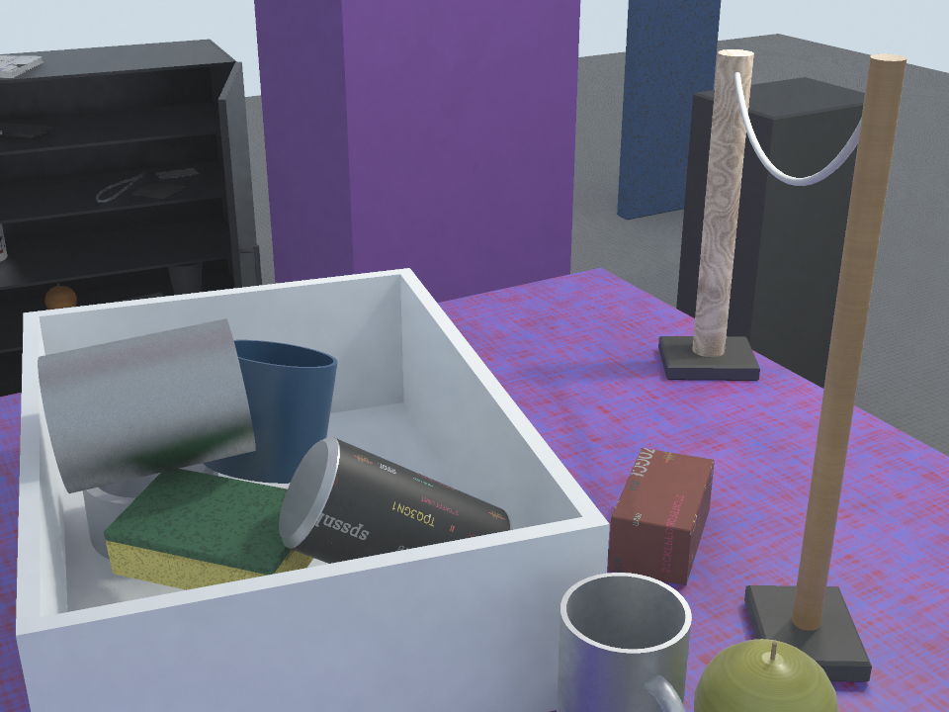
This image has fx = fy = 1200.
[INFO] measured distance the mug at pixel (145, 404) to the spot at (815, 313): 172.8 cm
[INFO] the box at pixel (661, 515)–the sponge at pixel (201, 532) distance: 29.8 cm
[INFO] foreground pick, the sponge at pixel (201, 532) vs the box at pixel (661, 515): the sponge
[INFO] camera-to-spot at (205, 303) distance: 93.2 cm
